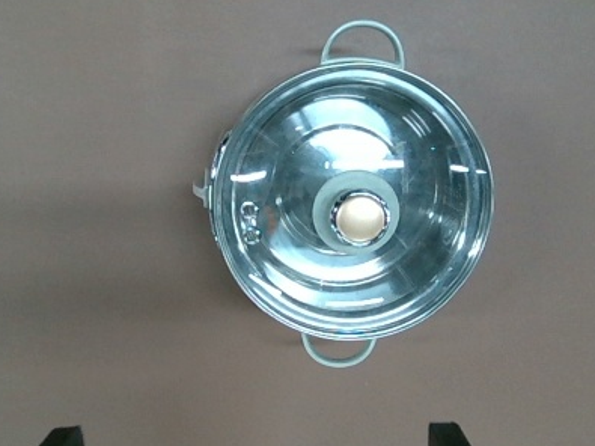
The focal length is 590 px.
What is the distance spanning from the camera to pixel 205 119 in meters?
0.62

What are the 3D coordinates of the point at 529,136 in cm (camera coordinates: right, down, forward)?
(25.0, -9.3, 62.7)

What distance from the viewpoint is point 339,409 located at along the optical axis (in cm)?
67.9

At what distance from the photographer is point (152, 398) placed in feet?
2.20

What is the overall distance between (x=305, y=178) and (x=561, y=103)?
0.29 m

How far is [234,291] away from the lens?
2.138 feet

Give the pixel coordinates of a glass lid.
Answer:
[354,214]

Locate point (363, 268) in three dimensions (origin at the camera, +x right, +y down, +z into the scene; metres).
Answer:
(0.067, 0.046, 0.589)

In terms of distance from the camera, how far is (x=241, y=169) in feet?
1.72

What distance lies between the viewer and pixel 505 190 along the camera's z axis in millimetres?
636

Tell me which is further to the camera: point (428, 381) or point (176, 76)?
point (428, 381)

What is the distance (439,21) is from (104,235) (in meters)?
0.42

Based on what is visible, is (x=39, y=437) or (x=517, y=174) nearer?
(x=517, y=174)

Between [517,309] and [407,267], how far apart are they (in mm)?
175

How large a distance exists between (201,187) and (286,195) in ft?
0.38

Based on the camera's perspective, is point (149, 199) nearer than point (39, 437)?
Yes

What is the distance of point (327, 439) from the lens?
68.6 cm

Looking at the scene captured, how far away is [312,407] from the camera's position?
67.8 cm
